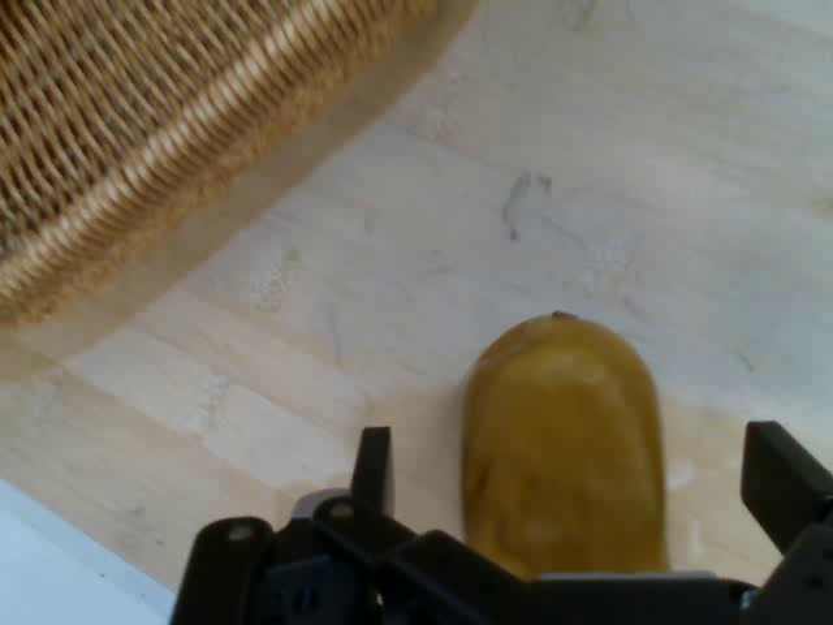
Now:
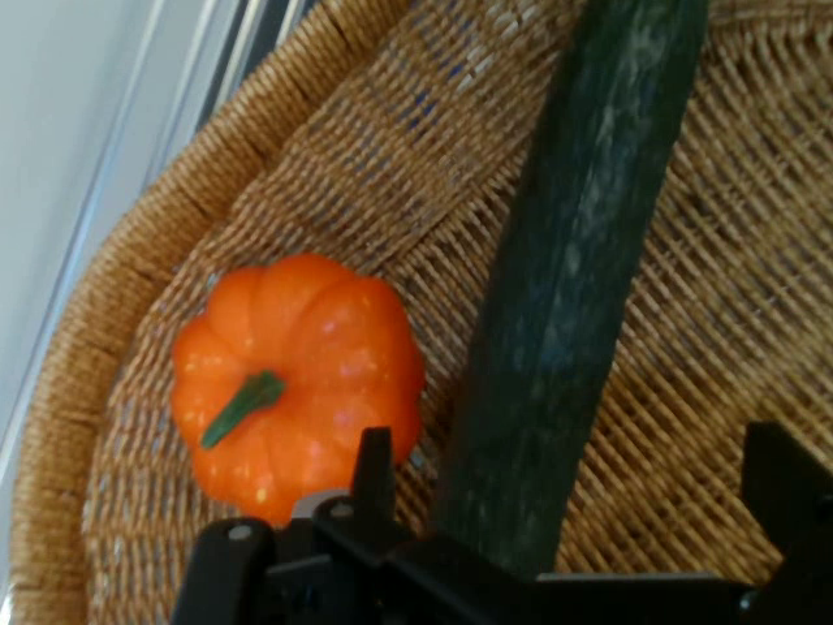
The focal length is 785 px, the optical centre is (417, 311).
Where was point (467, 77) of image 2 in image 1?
out of view
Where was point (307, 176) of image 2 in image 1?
out of view
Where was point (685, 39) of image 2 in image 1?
out of view
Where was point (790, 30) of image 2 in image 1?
out of view
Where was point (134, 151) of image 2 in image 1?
out of view
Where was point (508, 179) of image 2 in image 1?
out of view
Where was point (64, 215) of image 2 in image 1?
out of view
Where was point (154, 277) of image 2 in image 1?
out of view
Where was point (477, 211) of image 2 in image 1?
out of view
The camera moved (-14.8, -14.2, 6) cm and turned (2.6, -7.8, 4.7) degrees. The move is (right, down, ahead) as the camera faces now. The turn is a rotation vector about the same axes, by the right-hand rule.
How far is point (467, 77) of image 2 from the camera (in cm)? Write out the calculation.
In image 1: out of view, so can't triangulate
Depth by eye ≈ 25.4 cm
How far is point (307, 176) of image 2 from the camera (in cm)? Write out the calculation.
In image 1: out of view, so can't triangulate
Depth by eye ≈ 25.4 cm
